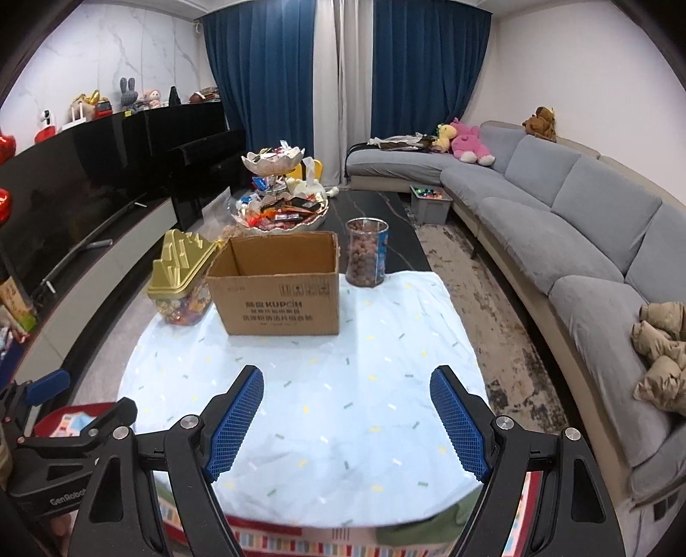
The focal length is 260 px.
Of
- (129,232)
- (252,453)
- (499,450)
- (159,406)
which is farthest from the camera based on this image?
(129,232)

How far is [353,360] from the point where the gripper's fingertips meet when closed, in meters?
0.349

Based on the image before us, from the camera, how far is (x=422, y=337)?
50.6cm

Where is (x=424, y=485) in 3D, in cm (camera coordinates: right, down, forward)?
(10.8, 26.6, 28.7)

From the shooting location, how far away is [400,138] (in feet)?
6.976

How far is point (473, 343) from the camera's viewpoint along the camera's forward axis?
0.995 meters

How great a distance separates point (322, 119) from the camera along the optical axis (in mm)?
2238

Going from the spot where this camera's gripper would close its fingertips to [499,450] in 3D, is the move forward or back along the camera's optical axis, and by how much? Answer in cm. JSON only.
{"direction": "back", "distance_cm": 6.4}

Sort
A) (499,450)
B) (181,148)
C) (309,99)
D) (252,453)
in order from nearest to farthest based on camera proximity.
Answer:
(499,450) < (252,453) < (181,148) < (309,99)

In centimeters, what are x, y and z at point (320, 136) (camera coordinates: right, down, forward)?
(-27.5, -161.4, 234.9)

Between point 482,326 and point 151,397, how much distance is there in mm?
1197

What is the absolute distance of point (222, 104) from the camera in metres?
2.093

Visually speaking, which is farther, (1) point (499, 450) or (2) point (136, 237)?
(2) point (136, 237)

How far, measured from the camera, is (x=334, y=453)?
13.17 inches

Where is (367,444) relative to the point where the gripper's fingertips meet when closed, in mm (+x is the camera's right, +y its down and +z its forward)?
(29, 184, 215)

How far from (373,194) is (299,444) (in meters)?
1.092

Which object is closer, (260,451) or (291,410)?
(260,451)

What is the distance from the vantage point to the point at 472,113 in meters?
2.181

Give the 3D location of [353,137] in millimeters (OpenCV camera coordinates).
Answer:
(63, -1648, 2426)

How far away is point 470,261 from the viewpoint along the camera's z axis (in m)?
1.469

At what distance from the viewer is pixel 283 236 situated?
0.527 m

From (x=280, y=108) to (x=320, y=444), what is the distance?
2.830m

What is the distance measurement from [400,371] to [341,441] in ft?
0.539

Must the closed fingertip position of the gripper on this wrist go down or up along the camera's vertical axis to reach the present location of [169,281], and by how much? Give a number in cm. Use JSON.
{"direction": "up", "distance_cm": 6.4}

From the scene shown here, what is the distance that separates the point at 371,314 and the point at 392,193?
0.838 metres

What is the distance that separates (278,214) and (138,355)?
0.518m
